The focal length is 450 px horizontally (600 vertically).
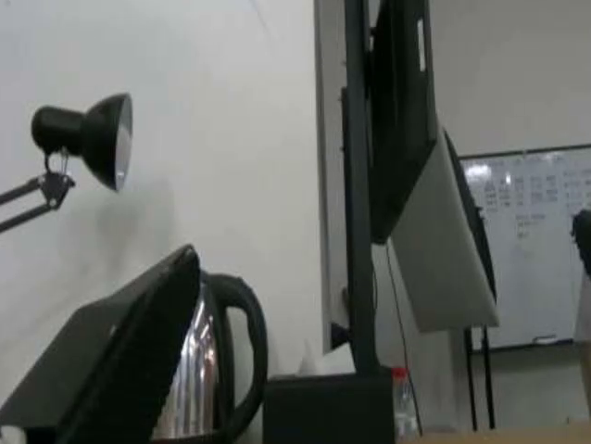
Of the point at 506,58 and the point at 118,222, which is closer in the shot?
the point at 118,222

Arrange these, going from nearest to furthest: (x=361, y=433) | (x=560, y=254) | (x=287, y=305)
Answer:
(x=361, y=433) < (x=287, y=305) < (x=560, y=254)

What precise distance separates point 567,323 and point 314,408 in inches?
94.98

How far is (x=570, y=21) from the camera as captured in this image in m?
3.026

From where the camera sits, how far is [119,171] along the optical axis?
2.510 feet

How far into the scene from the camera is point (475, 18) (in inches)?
122.38

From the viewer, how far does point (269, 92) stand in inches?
36.97

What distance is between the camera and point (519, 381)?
8.575 ft

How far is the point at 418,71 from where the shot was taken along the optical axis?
86.2 centimetres

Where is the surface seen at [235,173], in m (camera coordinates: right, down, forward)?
(-0.116, -0.073, 0.923)

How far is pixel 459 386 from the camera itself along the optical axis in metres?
2.696

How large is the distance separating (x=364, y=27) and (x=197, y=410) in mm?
736

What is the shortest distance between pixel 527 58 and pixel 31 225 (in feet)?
10.177

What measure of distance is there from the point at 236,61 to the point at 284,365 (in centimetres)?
47.2

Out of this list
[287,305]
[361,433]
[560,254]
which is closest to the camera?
[361,433]

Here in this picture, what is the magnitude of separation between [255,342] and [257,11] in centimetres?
52.5

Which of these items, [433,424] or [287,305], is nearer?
[287,305]

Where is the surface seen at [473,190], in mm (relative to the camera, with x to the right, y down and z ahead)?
(1092, -144, 2669)

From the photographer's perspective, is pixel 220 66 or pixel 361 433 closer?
pixel 361 433

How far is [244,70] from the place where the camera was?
950mm

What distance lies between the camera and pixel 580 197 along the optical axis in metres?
2.597

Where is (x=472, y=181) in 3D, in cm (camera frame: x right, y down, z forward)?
(109.1, -18.7, 267.8)

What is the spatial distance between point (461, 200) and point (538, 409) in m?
1.476
